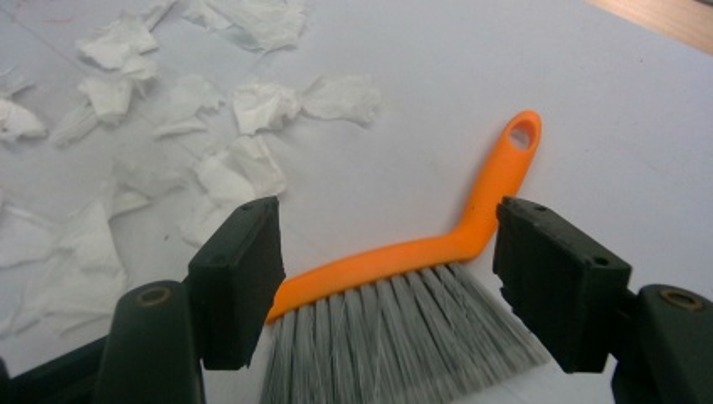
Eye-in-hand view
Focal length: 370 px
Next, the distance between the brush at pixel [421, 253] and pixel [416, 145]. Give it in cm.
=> 7.9 centimetres
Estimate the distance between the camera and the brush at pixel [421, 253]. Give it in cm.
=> 18.7 centimetres
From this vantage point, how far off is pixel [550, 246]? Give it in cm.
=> 7.7 centimetres
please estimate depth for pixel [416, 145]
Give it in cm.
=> 23.6 centimetres
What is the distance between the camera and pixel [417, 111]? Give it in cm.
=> 24.7 centimetres
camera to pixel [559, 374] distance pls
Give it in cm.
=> 18.2 centimetres
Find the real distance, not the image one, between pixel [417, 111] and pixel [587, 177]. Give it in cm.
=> 11.6 centimetres
